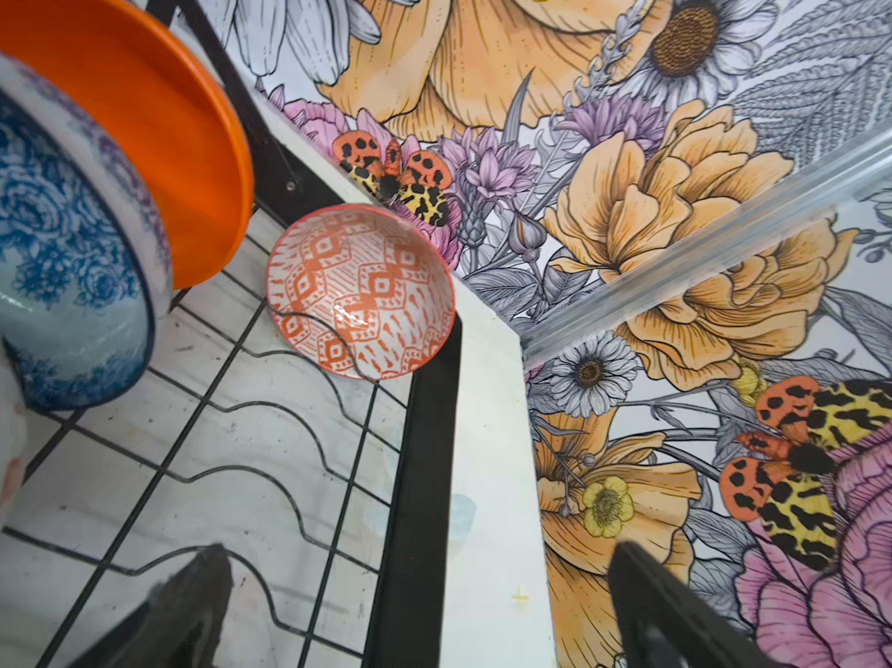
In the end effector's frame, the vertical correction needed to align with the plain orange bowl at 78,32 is 12.2 cm up.
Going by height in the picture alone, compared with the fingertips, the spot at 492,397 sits higher.
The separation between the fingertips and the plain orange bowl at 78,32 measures 22.2 cm.
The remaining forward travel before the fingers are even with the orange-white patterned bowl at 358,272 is 20.9 cm.
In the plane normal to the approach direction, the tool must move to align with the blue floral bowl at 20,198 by 15.2 cm left and 6.8 cm up.
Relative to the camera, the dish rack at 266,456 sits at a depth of 21.5 cm.
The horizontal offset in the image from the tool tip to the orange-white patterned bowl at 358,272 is 4.3 cm left.
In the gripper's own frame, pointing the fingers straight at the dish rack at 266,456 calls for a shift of 8.4 cm left and 6.1 cm down.
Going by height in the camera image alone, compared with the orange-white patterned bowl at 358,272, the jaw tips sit lower.
